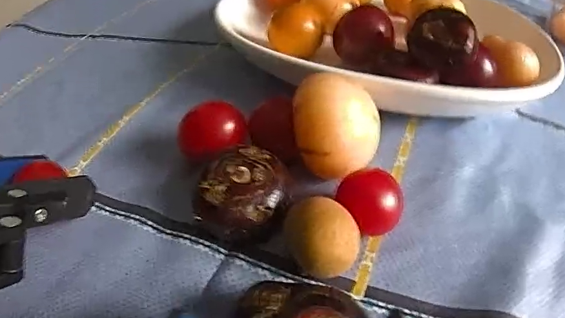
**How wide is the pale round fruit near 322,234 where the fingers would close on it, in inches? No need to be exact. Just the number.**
1

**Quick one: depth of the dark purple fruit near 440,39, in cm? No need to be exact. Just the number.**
18

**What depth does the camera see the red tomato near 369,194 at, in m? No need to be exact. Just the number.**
0.15

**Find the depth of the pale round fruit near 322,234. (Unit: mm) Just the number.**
136

